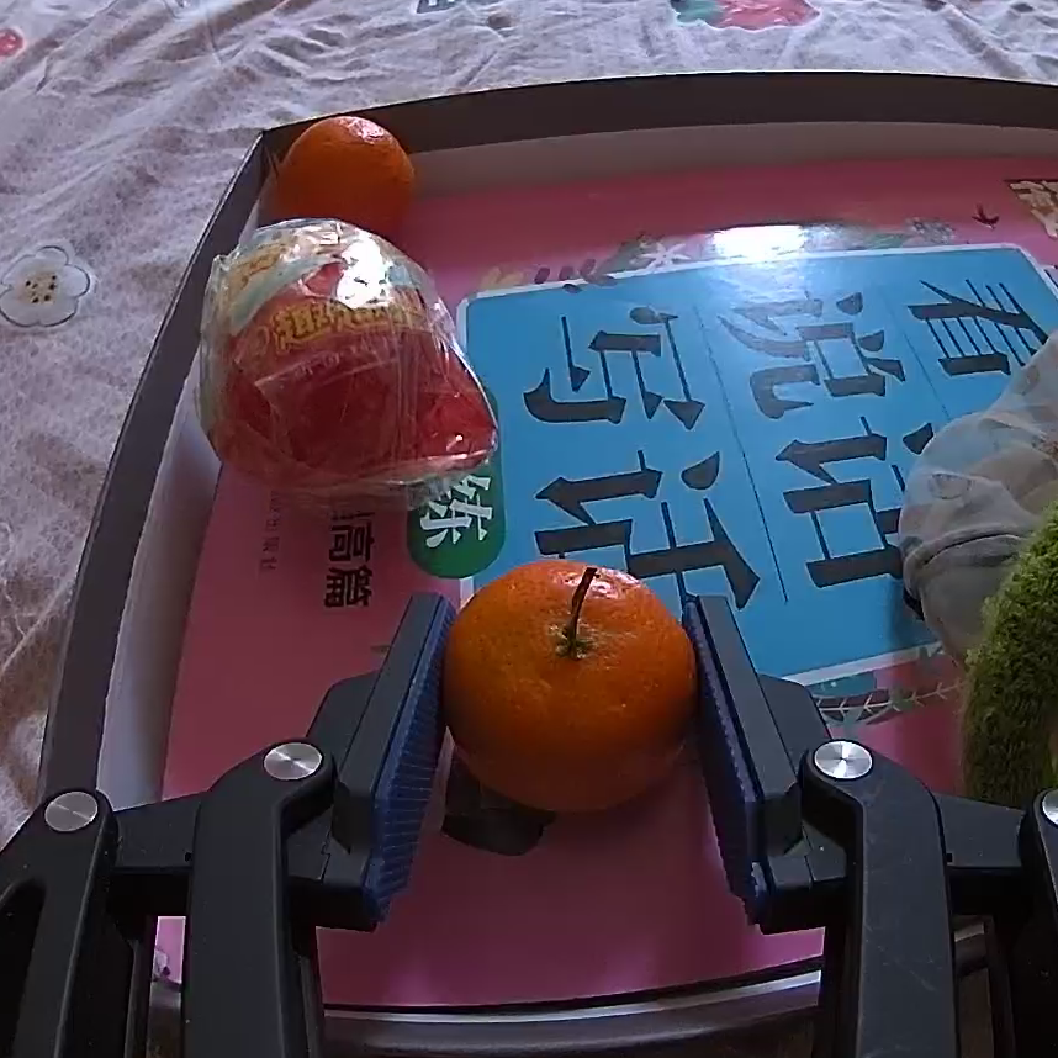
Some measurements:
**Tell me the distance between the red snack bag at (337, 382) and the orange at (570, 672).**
That's roughly 61 mm.

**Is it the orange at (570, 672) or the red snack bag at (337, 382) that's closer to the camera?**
It's the orange.

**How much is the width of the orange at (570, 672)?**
Around 34 mm, I'd say.

